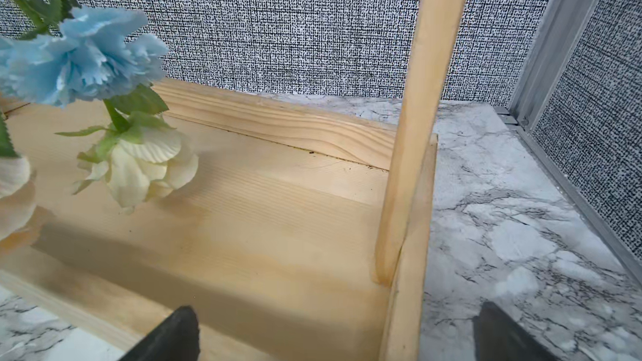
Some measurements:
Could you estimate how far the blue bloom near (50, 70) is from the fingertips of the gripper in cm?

about 17.8 cm

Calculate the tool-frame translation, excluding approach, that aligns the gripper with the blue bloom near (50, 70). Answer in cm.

left 14.5 cm, up 6.4 cm

